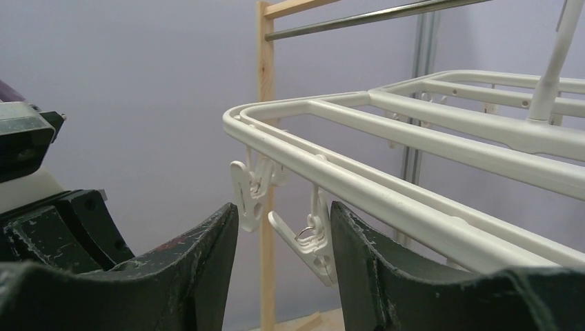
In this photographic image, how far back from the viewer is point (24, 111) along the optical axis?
166 millimetres

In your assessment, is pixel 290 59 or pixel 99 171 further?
pixel 290 59

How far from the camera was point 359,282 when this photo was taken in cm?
9.3

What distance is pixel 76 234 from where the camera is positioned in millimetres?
181

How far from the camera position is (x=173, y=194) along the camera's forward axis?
0.56m

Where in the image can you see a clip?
(312, 241)

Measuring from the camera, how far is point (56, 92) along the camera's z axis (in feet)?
1.52

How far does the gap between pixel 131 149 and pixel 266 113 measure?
1.286ft

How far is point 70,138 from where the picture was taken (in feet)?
1.59

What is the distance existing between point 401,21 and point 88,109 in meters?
0.62

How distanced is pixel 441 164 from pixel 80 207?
0.67 metres

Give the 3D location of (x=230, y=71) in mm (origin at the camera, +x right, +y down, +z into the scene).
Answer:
(-113, -176, 544)

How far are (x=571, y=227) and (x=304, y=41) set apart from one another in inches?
20.93

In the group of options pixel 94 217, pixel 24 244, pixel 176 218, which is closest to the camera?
pixel 24 244

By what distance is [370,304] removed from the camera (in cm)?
8.0

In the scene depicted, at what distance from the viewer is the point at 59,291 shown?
0.04m

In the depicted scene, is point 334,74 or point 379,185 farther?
point 334,74

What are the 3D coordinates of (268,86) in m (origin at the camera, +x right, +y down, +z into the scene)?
(-0.036, -0.121, 0.445)

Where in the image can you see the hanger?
[385, 190]
